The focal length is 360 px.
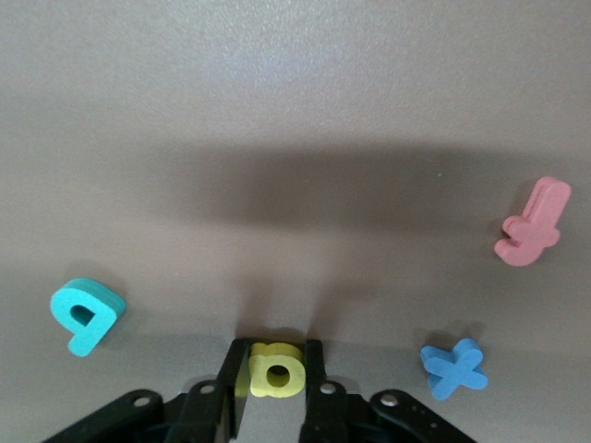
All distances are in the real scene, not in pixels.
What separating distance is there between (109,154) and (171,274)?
5.2 centimetres

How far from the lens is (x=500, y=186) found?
5.09 inches

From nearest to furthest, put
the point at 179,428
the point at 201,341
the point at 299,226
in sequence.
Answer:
1. the point at 179,428
2. the point at 299,226
3. the point at 201,341

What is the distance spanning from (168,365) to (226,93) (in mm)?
122

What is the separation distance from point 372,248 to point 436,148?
0.143 ft

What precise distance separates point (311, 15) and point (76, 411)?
0.669 ft

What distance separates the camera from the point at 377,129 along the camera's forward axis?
124 millimetres

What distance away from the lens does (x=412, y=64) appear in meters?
0.12

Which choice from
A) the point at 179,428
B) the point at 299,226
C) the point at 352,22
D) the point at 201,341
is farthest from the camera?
the point at 201,341

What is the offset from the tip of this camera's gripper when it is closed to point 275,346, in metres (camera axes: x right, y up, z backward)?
(0.000, 0.010, 0.009)

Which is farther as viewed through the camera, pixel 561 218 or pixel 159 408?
pixel 561 218

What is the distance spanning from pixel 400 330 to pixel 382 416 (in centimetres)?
5.4

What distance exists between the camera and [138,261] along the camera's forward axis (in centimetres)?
14.5

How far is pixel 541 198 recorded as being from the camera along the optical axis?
4.83 inches

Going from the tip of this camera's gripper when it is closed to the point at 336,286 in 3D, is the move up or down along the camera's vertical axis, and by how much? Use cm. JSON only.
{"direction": "up", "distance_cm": 3.7}

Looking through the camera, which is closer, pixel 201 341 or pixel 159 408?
pixel 159 408

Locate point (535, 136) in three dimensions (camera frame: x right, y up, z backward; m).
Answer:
(0.082, 0.031, -0.123)

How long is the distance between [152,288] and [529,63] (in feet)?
0.53

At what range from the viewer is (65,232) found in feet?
0.47

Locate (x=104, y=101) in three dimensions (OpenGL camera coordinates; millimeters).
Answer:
(-68, 43, -124)

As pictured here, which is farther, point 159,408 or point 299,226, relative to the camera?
point 299,226

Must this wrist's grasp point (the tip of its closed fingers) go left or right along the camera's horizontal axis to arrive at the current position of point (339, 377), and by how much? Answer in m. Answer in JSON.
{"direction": "right", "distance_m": 0.029}

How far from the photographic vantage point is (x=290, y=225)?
0.451 ft

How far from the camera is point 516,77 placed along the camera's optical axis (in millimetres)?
117

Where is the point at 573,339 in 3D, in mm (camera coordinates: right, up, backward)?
(117, -48, -150)

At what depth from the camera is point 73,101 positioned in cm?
12.4

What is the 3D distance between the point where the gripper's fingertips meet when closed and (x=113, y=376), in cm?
7.7
